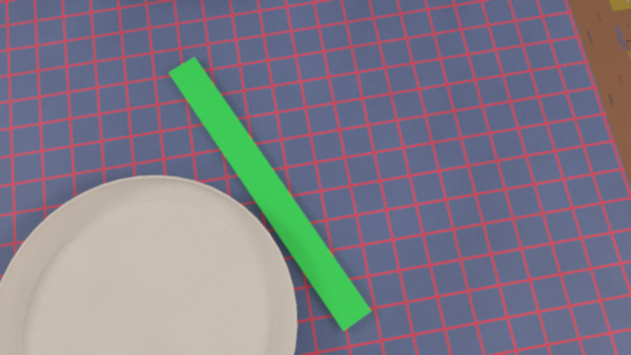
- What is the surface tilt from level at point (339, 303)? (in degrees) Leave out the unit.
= 0
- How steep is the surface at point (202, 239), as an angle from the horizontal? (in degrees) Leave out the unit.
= 0
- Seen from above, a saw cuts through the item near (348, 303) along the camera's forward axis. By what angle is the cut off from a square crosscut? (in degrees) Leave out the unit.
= 56
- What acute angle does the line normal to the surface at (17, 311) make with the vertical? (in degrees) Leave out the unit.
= 26
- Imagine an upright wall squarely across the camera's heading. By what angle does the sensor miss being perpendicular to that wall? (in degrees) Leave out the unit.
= 16
